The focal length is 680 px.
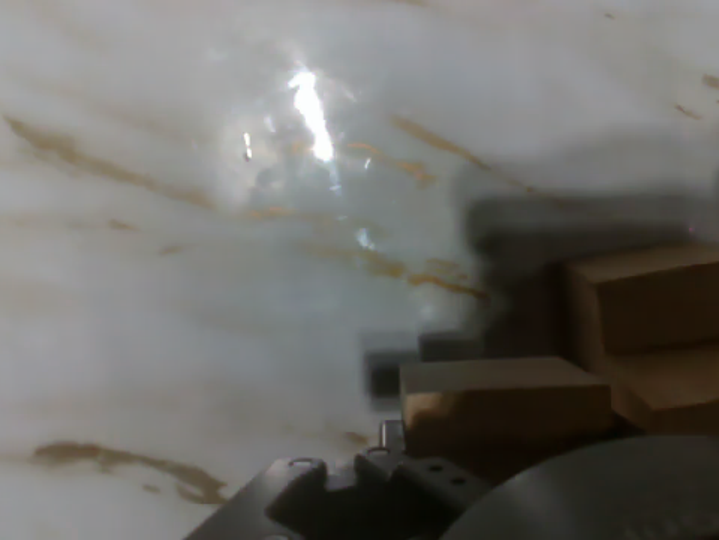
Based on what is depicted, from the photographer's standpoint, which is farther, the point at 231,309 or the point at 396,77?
the point at 231,309

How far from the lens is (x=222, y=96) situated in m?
0.30

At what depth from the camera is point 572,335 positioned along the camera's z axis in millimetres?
308

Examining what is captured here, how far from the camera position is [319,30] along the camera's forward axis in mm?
298

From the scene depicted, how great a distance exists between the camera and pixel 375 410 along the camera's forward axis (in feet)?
1.07

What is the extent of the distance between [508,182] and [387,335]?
0.09 m

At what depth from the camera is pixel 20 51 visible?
0.30 m

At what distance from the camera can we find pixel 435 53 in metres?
0.30

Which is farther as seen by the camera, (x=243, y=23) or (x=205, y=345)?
(x=205, y=345)

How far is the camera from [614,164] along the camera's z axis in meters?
0.30

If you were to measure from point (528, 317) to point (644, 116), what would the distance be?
104 mm

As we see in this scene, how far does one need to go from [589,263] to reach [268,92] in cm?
16.0

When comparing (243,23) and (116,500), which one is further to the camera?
(116,500)

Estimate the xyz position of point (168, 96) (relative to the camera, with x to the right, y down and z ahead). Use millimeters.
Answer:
(-85, -77, 305)

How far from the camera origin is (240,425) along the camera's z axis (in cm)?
33.0

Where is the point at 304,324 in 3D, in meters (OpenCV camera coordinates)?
(-0.026, 0.026, 0.321)

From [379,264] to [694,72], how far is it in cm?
16.3

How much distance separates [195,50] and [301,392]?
0.535 feet

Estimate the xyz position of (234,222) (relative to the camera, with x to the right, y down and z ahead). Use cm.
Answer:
(-5.7, -2.2, 31.4)

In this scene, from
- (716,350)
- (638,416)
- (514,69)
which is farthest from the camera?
(514,69)

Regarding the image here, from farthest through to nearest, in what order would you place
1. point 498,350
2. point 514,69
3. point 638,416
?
point 498,350 > point 514,69 > point 638,416

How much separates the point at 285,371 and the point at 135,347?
0.07 meters

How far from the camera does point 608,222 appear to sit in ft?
1.01
